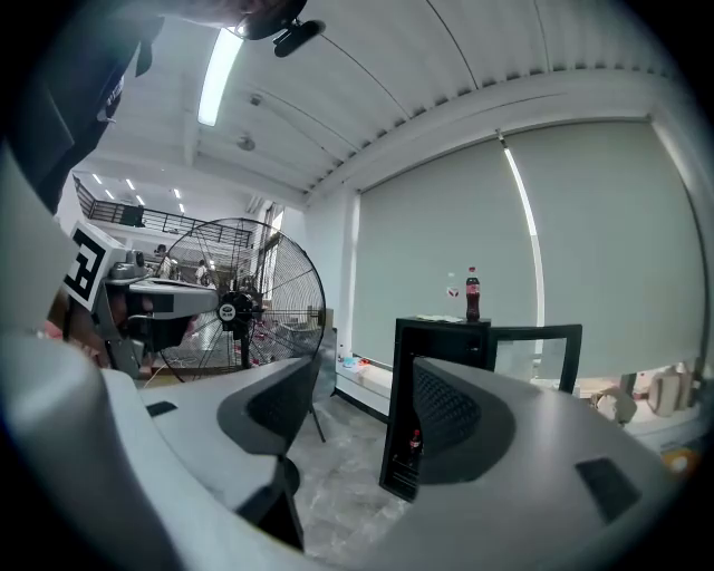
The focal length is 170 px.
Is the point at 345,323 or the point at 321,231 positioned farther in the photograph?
the point at 321,231

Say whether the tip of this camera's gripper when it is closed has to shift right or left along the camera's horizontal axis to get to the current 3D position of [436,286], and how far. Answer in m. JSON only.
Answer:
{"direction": "right", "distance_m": 0.680}

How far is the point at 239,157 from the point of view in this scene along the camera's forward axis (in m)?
1.87

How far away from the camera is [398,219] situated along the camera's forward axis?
1.77 metres

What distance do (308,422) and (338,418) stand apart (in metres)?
0.29

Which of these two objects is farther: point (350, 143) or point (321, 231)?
point (321, 231)

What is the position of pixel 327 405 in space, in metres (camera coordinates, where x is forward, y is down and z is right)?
(1.573, 1.361, -0.358)

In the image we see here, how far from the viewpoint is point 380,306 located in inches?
71.10

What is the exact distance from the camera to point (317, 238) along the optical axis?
256.1 centimetres

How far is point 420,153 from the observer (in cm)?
153.2

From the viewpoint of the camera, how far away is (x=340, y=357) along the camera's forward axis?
1871 mm

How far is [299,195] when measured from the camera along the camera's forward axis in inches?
115.09

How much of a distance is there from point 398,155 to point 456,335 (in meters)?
1.96

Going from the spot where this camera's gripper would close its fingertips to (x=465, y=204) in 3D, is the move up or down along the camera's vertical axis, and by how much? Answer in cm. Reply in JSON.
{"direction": "up", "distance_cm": 72.4}

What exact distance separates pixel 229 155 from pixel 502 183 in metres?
3.40

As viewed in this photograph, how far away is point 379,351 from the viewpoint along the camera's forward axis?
173.4cm

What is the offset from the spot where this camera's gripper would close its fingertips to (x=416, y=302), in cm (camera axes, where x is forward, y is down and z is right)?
(141.3, 15.1, 53.5)

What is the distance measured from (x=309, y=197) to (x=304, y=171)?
0.55m

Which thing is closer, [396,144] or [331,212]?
[396,144]

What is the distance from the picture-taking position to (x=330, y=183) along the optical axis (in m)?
2.39

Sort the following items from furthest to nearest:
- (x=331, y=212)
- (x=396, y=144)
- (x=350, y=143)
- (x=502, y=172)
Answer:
(x=331, y=212)
(x=350, y=143)
(x=396, y=144)
(x=502, y=172)

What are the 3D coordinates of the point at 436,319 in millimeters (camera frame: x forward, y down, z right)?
(671, 165, 326)

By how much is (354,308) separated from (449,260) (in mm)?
1242

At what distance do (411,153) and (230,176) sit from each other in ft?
8.69

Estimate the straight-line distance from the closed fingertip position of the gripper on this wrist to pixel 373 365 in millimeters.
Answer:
1949

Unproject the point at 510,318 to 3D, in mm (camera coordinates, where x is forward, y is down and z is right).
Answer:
(954, 269, 1076)

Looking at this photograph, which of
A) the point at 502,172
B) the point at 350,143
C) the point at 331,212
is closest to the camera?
the point at 502,172
